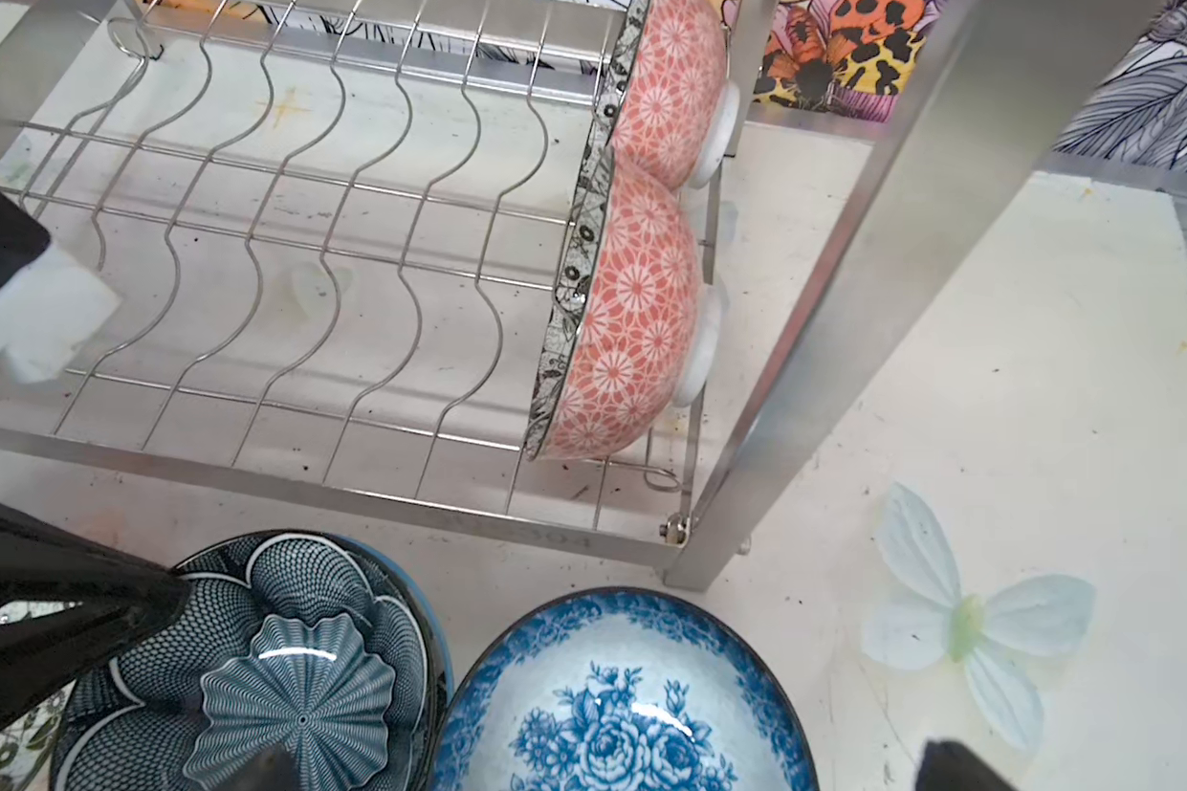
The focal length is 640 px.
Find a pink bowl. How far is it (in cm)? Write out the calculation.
Position in the image: (630, 286)
Opposite edges: (554, 299), (696, 328)
Span in the image = sqrt((696 - 554)**2 + (328 - 299)**2) = 145 px
Real span ~ 5.0 cm
Distance from the camera = focal length * real span / span in the image = 640 * 5.0 / 145 = 22.1 cm
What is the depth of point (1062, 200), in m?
0.417
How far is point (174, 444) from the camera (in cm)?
31.0
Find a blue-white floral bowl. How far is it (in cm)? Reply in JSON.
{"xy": [624, 783], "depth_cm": 23.6}
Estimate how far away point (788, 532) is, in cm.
31.1
